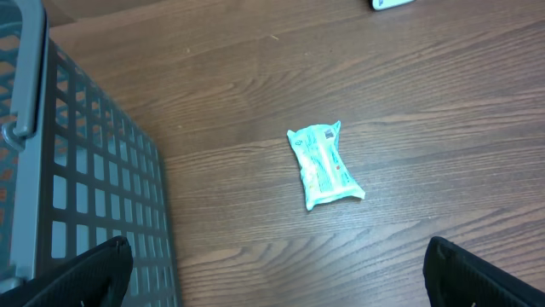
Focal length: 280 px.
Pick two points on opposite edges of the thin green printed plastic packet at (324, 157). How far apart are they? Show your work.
Physical size ≈ 11.8 cm
Endpoints: (316, 125), (335, 199)
Size in the image = √((335 - 316)² + (199 - 125)²) = 76 px
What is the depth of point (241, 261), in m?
0.399
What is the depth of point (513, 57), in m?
0.436
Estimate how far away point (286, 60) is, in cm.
50.0
